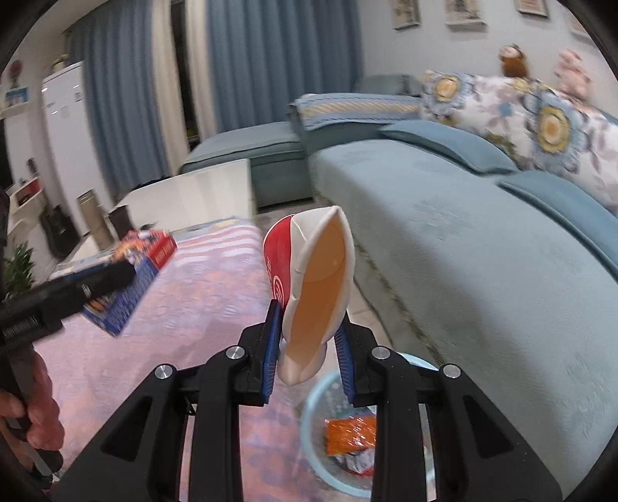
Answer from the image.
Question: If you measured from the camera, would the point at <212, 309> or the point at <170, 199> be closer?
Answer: point at <212, 309>

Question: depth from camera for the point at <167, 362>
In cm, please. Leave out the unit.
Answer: 25.5

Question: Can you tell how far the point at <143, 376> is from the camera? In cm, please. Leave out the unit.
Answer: 23.2

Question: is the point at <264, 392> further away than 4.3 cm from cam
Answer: Yes

